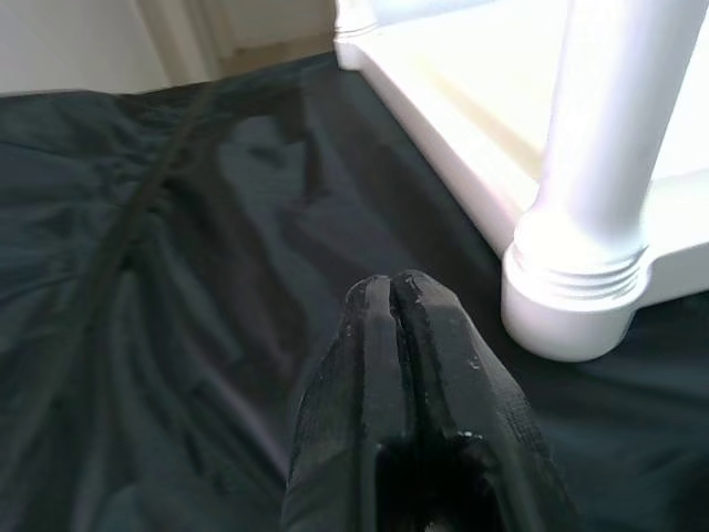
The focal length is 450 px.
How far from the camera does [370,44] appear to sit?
517mm

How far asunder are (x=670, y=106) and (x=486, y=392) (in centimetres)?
11.9

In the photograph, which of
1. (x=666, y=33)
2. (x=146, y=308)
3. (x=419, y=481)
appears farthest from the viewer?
(x=146, y=308)

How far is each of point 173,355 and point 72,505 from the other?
78 millimetres

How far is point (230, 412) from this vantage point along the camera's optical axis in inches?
8.23

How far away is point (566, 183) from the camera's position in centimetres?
15.0

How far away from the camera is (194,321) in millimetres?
258

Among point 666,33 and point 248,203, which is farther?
point 248,203

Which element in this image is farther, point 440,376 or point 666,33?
point 666,33

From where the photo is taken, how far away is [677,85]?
0.417ft

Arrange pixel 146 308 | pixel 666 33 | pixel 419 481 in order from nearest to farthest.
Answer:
pixel 419 481
pixel 666 33
pixel 146 308

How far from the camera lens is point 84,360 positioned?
0.244 meters

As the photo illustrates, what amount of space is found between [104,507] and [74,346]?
10.4 cm

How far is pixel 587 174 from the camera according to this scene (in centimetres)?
14.2

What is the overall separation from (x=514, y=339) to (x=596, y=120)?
0.110 metres

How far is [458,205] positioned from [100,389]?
23.8 cm

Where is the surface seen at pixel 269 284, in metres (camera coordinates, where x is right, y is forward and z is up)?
(-0.053, 0.272, -0.011)

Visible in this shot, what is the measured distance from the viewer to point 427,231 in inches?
11.48

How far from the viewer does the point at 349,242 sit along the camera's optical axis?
293mm

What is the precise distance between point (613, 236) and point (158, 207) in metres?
0.324

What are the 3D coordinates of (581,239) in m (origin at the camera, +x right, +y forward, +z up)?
(0.078, 0.157, 0.009)

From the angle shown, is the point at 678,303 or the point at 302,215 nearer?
the point at 678,303

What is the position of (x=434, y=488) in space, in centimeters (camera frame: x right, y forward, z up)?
(1.0, 6.1, -3.0)
